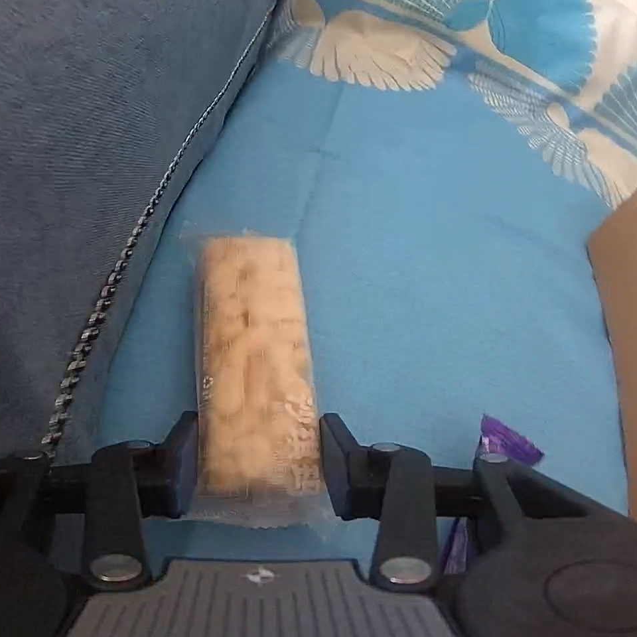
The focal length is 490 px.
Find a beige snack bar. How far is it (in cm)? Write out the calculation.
Position in the image: (255, 353)
Edge pixels: (196, 378), (312, 384)
Size in pixels = sqrt((312 - 196)**2 + (384 - 378)**2) = 116 px
Actual size ~ 3.5 cm
Distance = focal length * actual size / size in pixels = 490 * 3.5 / 116 = 14.8 cm
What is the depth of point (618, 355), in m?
0.259
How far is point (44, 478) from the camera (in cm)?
8.3
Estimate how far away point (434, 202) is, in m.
0.302
